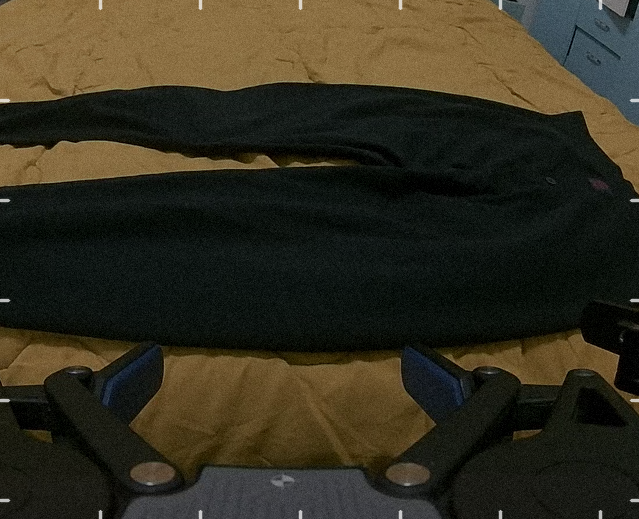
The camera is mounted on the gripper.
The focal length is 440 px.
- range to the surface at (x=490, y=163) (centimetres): 43.1
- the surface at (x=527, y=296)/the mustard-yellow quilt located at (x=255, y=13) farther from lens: mustard-yellow quilt located at (x=255, y=13)
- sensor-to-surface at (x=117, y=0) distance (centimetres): 82.5
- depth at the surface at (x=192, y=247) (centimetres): 29.3
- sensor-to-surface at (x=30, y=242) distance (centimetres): 26.7
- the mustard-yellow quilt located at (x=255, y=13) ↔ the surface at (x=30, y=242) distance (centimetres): 71.0
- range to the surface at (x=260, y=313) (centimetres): 26.6
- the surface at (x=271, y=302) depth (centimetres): 27.2
